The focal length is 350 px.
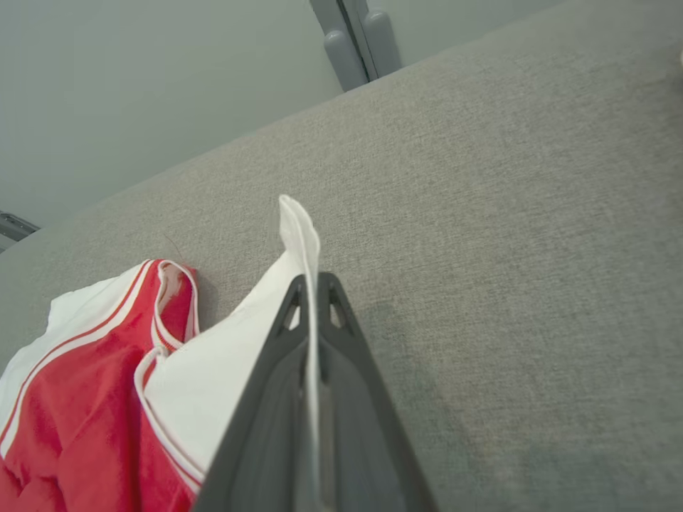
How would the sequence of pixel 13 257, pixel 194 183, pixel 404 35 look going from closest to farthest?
1. pixel 194 183
2. pixel 13 257
3. pixel 404 35

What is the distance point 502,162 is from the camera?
7.75 inches

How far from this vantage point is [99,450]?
0.161 metres

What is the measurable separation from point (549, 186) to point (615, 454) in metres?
0.115

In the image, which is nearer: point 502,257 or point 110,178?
point 502,257

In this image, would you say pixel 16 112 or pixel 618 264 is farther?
pixel 16 112

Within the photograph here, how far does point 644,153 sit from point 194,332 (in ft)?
0.798

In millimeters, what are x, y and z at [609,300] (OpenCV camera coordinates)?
(106, 18, 150)

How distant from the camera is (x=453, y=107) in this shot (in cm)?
23.2

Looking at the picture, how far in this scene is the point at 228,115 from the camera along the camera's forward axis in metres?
0.680

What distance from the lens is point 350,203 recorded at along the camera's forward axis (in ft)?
0.726

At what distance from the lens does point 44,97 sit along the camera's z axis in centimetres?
59.1

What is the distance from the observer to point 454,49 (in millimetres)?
273

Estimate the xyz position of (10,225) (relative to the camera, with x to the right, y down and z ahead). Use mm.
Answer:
(-914, -86, 854)

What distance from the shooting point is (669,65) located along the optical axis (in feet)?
0.618

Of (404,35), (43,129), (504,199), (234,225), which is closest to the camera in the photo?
(504,199)

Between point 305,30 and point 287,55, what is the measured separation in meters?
0.050

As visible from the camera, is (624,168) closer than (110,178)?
Yes

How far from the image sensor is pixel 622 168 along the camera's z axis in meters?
0.172

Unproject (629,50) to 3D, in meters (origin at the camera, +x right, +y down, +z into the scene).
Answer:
(0.159, -0.114, 0.203)

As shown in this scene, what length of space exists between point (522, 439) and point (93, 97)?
80.3 cm

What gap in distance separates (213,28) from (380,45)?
10.81 inches

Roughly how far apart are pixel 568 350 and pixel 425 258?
0.230 ft
